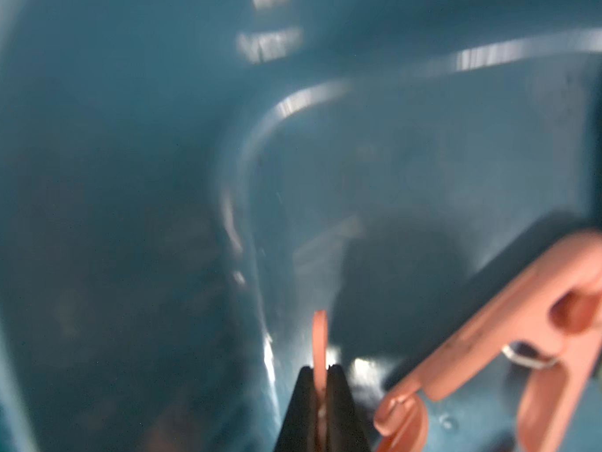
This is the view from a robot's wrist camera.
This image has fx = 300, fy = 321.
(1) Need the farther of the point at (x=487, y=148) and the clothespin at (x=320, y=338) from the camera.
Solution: the clothespin at (x=320, y=338)
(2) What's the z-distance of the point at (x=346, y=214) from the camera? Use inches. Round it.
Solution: roughly 4 inches
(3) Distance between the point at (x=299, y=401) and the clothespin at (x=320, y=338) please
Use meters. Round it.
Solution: roughly 0.02 meters
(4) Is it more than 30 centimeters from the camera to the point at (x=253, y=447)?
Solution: no
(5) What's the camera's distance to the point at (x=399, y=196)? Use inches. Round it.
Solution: roughly 3 inches
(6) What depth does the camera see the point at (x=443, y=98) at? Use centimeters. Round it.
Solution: roughly 8 centimeters
